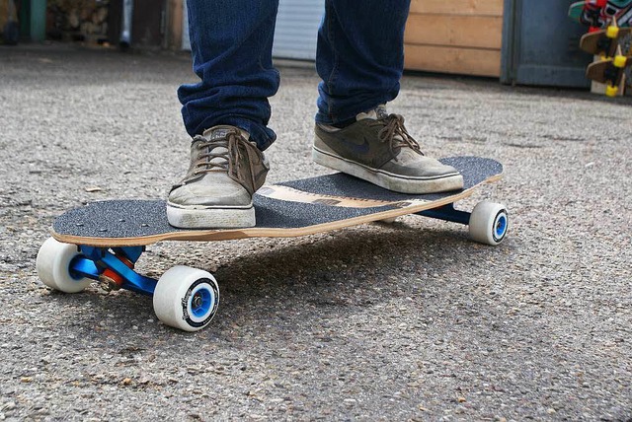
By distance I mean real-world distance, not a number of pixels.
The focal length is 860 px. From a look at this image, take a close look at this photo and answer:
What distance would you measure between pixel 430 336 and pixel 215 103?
54 cm

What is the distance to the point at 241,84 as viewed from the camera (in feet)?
4.85

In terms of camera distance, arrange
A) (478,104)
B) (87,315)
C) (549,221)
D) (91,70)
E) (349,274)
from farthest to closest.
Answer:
1. (91,70)
2. (478,104)
3. (549,221)
4. (349,274)
5. (87,315)

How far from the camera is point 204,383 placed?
107 centimetres

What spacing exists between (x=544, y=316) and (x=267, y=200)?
0.55 m

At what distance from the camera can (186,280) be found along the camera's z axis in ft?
3.95

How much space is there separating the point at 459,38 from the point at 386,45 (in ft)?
16.2

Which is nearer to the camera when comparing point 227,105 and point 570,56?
point 227,105

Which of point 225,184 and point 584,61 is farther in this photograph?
point 584,61

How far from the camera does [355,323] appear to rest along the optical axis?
4.30ft

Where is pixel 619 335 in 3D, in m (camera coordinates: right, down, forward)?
(0.46, 0.19, 1.31)

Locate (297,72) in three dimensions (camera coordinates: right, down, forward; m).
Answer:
(-0.14, -1.10, 6.85)

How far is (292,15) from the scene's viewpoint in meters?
7.85

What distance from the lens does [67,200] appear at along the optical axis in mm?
2094

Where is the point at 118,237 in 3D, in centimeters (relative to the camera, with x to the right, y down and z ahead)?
(-28, 4, 122)

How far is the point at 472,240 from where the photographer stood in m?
1.85

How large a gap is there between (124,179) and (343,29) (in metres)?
0.93

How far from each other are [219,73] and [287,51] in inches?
261

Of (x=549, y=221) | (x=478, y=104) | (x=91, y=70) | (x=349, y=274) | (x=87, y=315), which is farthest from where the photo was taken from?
(x=91, y=70)

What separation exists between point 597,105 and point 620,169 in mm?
2254

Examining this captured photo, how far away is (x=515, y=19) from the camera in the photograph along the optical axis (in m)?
6.14

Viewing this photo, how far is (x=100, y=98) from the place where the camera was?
439cm

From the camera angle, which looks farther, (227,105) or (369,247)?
(369,247)
